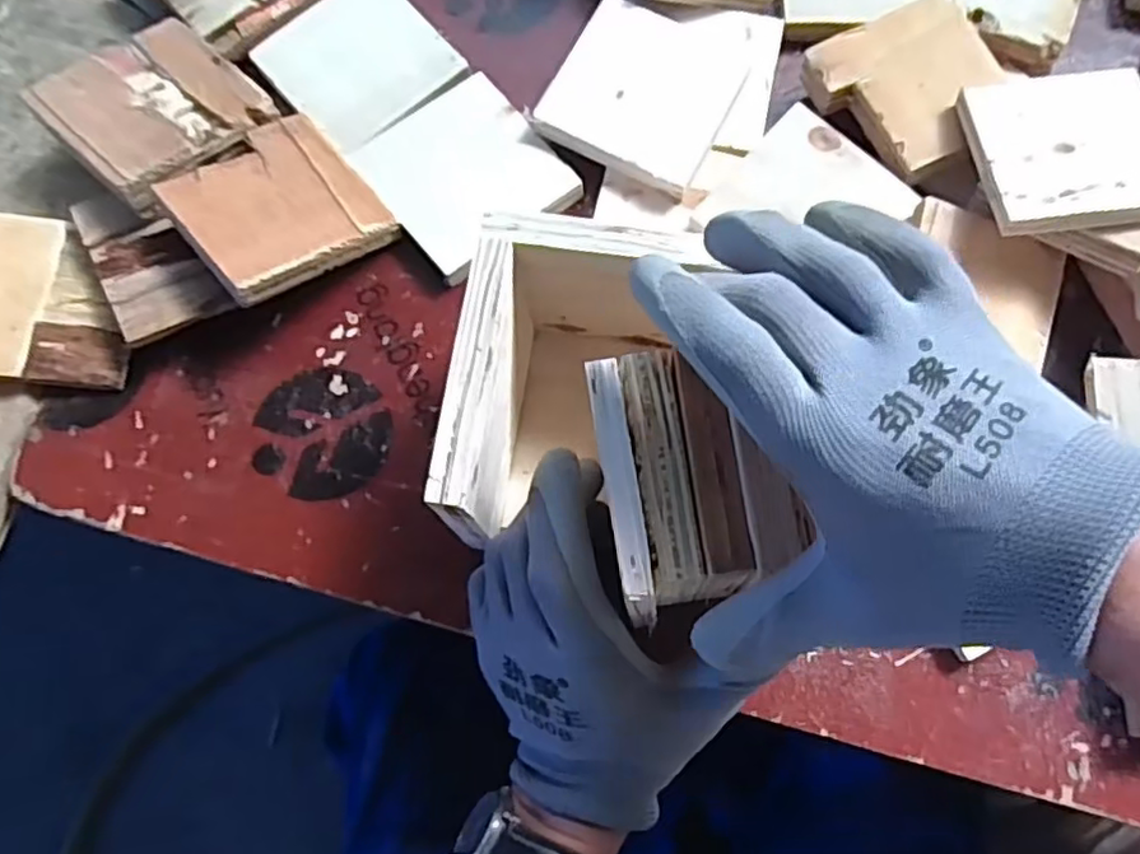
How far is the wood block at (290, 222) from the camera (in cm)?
38.5
